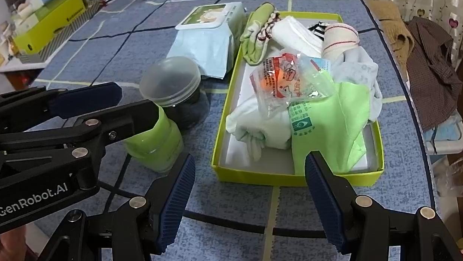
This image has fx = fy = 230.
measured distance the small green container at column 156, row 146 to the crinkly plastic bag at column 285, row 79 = 13.5 centimeters
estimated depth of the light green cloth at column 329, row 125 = 20.2 centimeters
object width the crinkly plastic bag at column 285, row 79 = 5.0 centimeters
